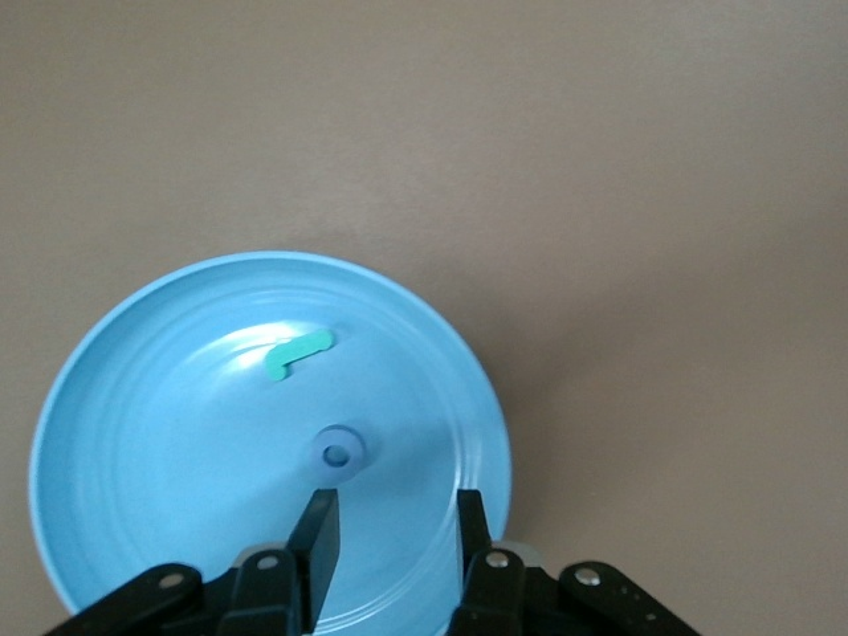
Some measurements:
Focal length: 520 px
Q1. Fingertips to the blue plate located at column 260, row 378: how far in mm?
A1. 100 millimetres.

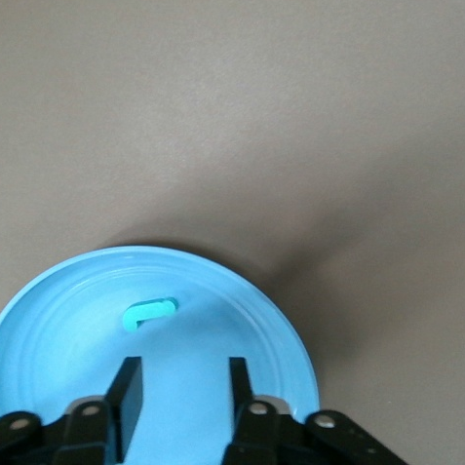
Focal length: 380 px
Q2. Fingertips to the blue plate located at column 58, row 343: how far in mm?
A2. 103 millimetres.

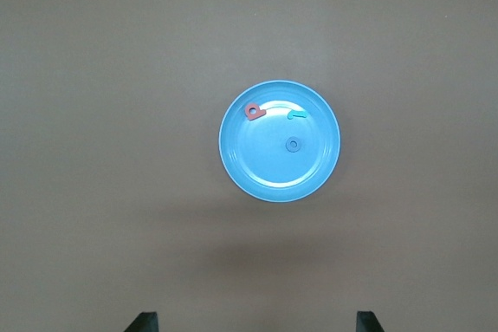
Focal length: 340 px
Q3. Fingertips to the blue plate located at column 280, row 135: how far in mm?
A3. 428 millimetres.

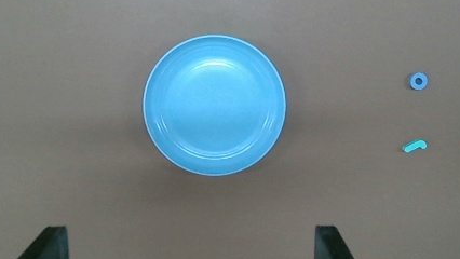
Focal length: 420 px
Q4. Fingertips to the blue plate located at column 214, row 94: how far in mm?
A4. 435 millimetres.

